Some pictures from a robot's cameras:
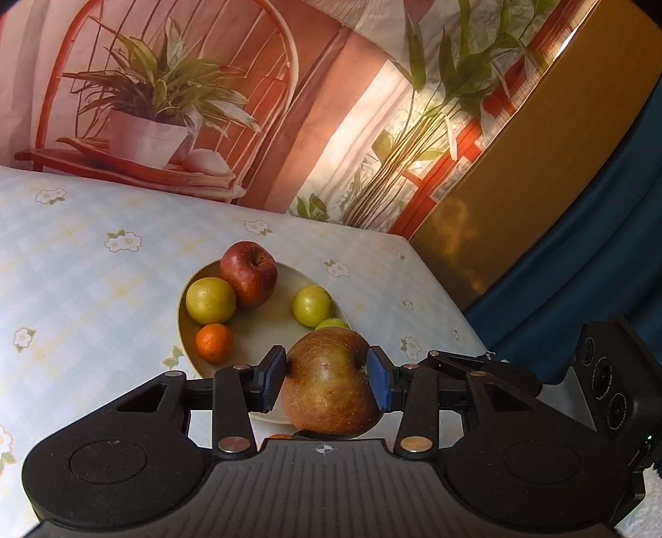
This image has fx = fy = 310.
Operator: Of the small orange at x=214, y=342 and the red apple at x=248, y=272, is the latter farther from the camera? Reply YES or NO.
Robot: YES
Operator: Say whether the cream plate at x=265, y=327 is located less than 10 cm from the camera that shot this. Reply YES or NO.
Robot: NO
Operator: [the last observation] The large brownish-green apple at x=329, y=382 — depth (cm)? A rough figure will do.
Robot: 14 cm
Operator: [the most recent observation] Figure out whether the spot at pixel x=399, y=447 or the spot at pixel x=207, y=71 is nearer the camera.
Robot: the spot at pixel x=399, y=447
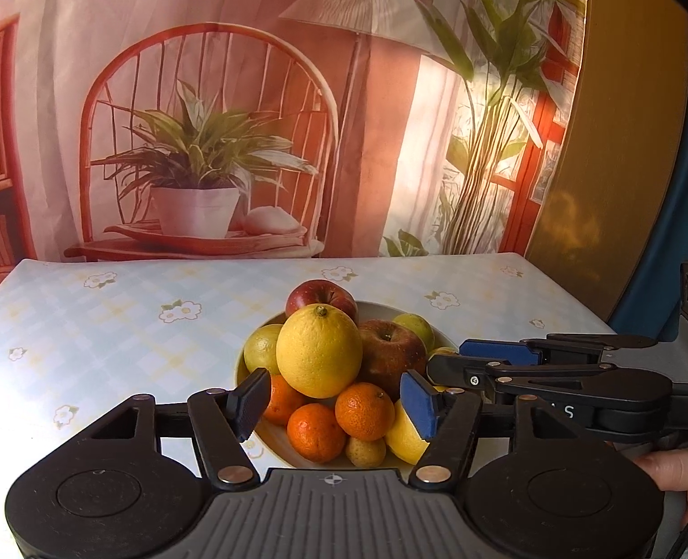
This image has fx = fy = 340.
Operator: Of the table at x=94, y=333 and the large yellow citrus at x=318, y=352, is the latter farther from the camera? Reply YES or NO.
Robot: NO
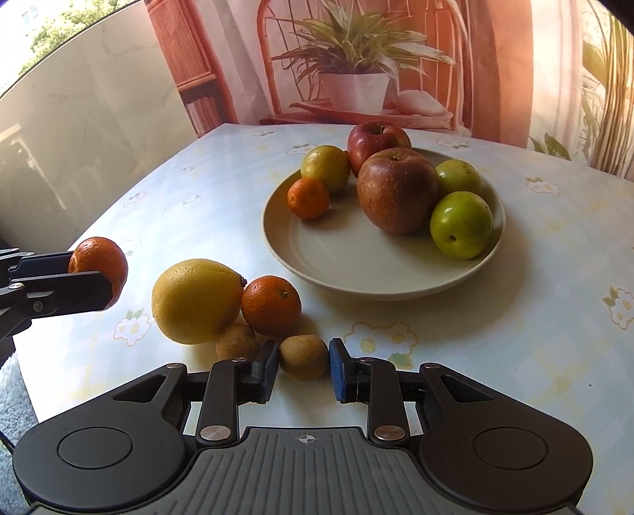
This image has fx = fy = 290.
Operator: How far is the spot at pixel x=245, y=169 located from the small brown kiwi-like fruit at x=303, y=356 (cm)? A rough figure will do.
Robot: 31 cm
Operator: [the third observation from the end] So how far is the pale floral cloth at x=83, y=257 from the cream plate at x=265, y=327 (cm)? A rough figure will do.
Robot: 21 cm
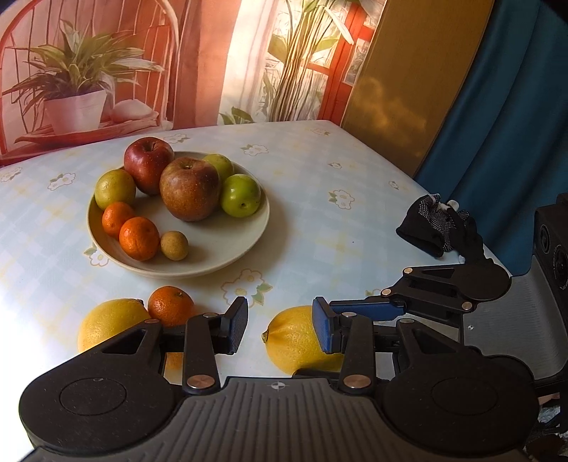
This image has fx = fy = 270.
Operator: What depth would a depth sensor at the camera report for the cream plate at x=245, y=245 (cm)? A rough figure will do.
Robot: 25 cm
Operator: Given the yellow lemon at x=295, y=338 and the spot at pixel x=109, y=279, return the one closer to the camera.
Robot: the yellow lemon at x=295, y=338
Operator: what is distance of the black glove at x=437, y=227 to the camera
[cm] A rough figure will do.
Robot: 34 cm
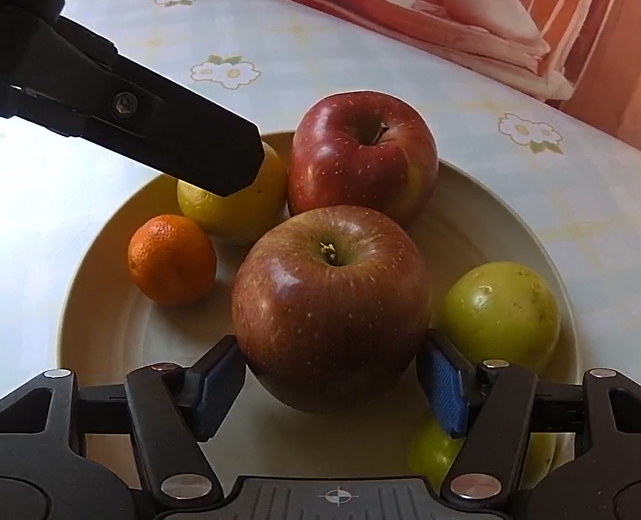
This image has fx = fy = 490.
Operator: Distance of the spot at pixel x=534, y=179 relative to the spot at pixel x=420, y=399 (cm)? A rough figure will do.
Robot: 15 cm
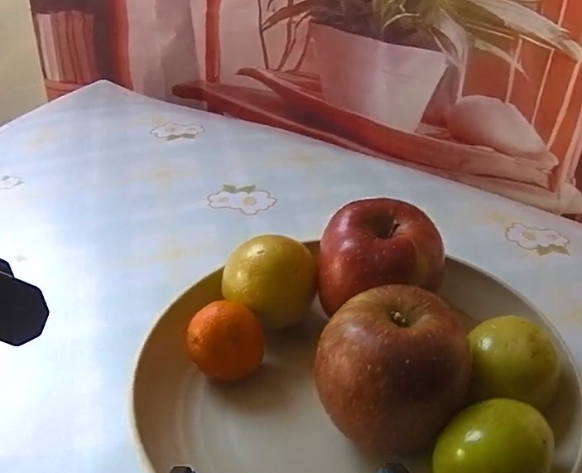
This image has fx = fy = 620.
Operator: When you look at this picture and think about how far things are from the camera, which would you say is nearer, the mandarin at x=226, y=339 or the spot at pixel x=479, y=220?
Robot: the mandarin at x=226, y=339
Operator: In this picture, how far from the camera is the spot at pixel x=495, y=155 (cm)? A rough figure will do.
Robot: 53 cm
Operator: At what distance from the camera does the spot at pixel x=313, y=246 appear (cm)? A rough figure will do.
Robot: 33 cm
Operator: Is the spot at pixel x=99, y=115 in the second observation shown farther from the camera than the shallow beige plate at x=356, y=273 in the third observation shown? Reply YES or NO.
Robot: YES
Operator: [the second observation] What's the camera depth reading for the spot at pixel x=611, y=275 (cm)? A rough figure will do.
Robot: 65 cm
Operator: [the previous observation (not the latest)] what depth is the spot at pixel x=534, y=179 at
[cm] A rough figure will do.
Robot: 26 cm
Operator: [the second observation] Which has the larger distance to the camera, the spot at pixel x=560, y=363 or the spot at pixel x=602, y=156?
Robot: the spot at pixel x=602, y=156
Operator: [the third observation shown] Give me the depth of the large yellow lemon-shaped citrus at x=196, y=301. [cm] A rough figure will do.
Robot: 17 cm
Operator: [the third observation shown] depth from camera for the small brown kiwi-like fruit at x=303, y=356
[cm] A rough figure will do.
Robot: 13 cm
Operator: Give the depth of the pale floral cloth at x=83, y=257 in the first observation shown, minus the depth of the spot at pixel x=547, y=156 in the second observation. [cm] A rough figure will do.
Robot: -35 cm
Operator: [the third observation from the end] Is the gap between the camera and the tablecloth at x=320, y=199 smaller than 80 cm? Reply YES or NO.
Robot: YES
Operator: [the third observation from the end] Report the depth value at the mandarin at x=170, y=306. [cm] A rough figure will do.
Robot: 17 cm
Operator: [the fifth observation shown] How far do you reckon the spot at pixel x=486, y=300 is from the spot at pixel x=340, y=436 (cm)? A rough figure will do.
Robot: 7 cm
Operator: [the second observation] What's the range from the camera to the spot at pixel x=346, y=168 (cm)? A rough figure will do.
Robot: 52 cm
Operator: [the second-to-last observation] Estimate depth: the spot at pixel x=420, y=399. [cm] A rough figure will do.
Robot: 18 cm
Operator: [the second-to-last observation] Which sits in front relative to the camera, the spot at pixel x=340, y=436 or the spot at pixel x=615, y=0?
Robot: the spot at pixel x=340, y=436
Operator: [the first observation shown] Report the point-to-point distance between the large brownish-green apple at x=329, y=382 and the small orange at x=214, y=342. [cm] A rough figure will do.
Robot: 14 cm
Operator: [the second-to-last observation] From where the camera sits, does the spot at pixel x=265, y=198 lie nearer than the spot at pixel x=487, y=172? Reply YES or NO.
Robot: YES
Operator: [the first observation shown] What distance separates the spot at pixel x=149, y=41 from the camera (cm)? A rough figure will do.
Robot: 28 cm
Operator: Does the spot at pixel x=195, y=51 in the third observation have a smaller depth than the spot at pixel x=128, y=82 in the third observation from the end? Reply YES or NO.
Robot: NO
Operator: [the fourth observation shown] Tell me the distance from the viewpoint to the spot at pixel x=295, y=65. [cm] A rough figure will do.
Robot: 54 cm
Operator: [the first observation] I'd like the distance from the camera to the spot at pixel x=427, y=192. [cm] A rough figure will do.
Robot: 74 cm
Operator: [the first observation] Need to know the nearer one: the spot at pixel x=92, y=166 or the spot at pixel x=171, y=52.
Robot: the spot at pixel x=171, y=52
